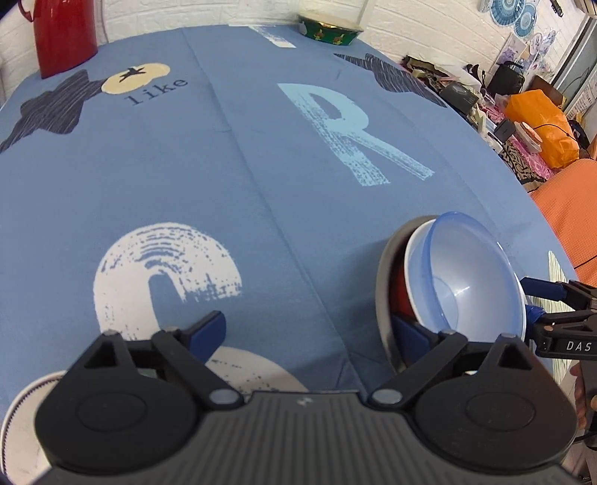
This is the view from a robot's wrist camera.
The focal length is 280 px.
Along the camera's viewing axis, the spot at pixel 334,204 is 23 cm out.
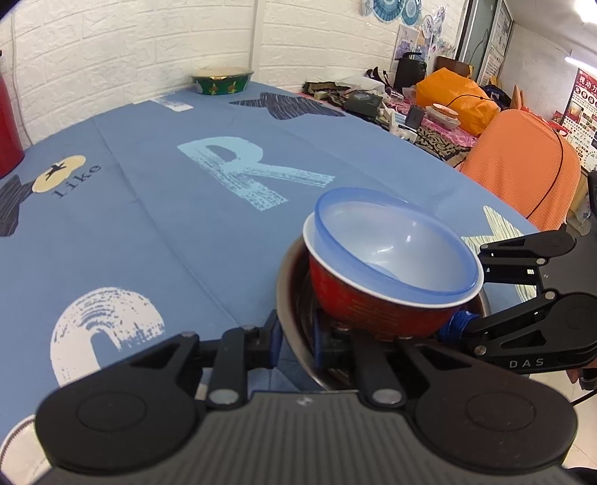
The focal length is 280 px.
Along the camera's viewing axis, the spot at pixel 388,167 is 38 cm out.
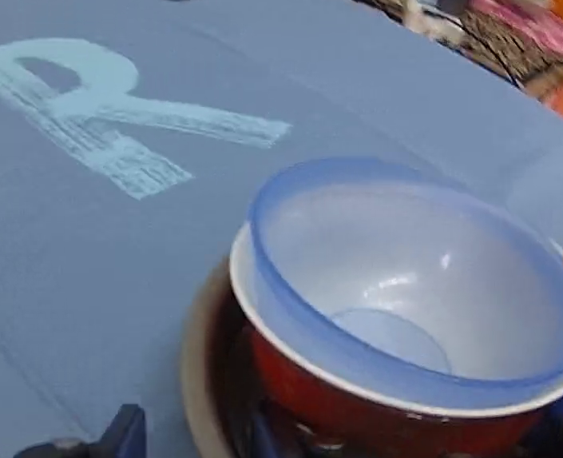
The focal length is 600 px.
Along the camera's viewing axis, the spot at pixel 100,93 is 34 cm out.
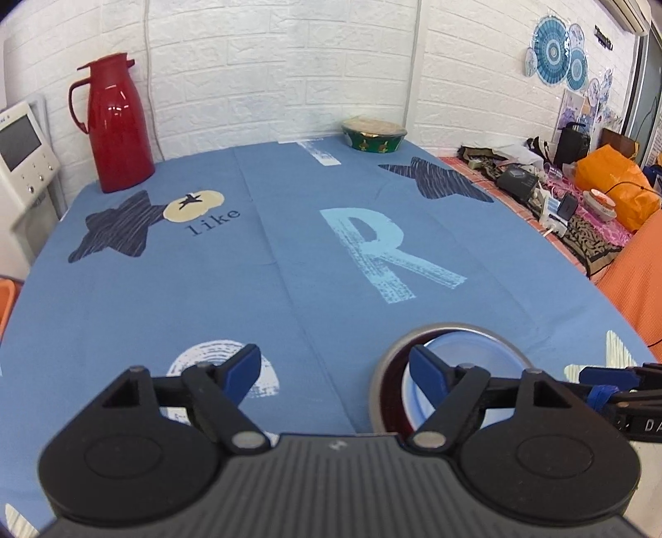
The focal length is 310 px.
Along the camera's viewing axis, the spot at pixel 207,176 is 54 cm out.
